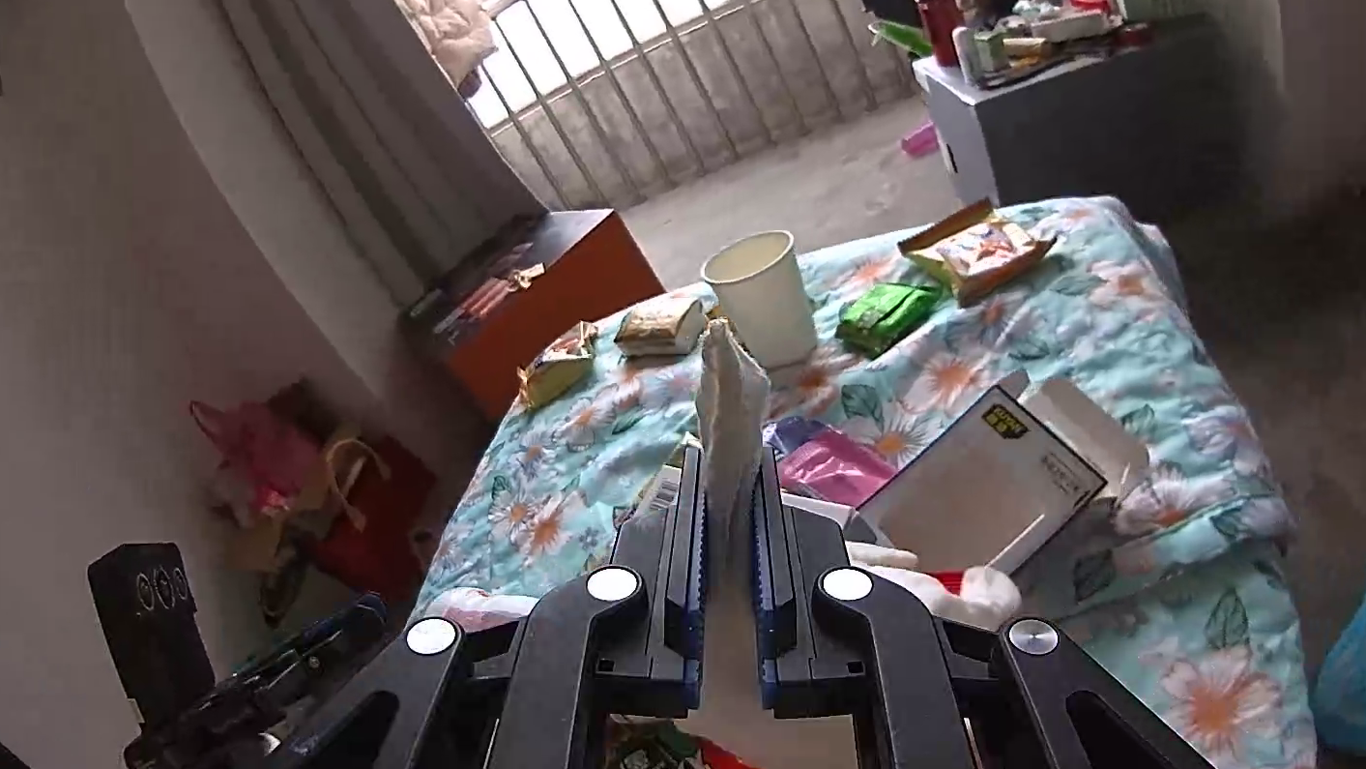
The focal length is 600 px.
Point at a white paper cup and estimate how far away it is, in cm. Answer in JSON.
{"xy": [762, 297], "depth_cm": 39.9}
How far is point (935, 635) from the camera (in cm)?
6.5
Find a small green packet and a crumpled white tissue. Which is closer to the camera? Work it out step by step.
Small green packet: at (885, 312), depth ~ 40.8 cm
Crumpled white tissue: at (733, 410), depth ~ 10.5 cm
Compare the depths: 10.5 < 40.8
Closer to the camera: crumpled white tissue
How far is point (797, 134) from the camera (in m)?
2.196
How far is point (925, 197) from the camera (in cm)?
144.3
